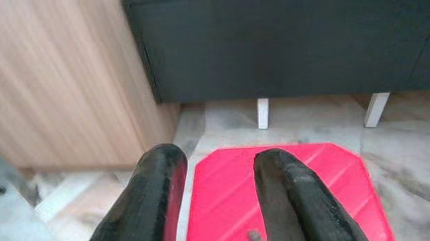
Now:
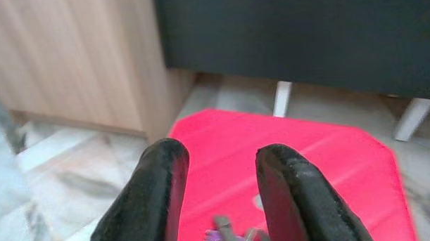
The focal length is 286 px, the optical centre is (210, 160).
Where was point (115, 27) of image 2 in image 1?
[113, 84]
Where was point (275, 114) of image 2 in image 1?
[260, 126]
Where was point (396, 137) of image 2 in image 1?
[367, 125]
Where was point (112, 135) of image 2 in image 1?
[119, 172]
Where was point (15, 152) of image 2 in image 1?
[33, 205]
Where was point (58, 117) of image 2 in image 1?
[67, 166]
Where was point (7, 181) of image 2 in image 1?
[32, 233]
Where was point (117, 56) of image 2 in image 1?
[118, 106]
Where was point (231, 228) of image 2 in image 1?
[260, 239]
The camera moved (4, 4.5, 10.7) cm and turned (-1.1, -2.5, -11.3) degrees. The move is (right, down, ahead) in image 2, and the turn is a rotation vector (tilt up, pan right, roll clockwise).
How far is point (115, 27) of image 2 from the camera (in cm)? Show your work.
Same point in image 1: (113, 84)
Lens distortion: small
Without the rotation = (113, 84) rotated by (1.1, 2.5, 11.3) degrees = (143, 63)
Disparity in y = 63 - 27 = 36 px
Pixels from centre = 63 - 160 = -97 px
Depth = (focal length × move down - pixels from centre × move ahead) / disparity = (286 × 4.5 - (-97) × 10.7) / 36 = (1287 - (-1037.9)) / 36 = 2324.9 / 36 = 64.6 cm
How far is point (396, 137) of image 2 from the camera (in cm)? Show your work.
Same point in image 1: (367, 125)
Lens distortion: small
Without the rotation = (367, 125) rotated by (1.1, 2.5, 11.3) degrees = (388, 152)
Disparity in y = 152 - 137 = 15 px
Pixels from centre = 152 - 160 = -8 px
Depth = (focal length × move down - pixels from centre × move ahead) / disparity = (286 × 4.5 - (-8) × 10.7) / 15 = (1287 - (-85.6)) / 15 = 1372.6 / 15 = 91.5 cm
